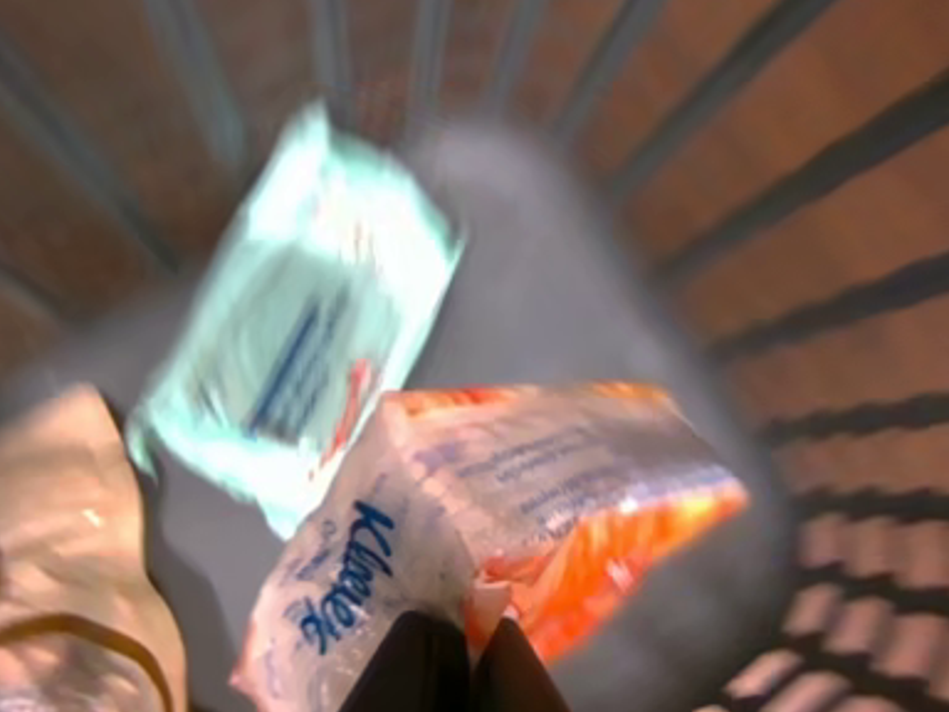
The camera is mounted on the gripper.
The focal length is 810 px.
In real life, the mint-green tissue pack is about 122 millimeters long.
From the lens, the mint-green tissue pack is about 261 millimeters away.
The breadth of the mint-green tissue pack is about 72 millimeters.
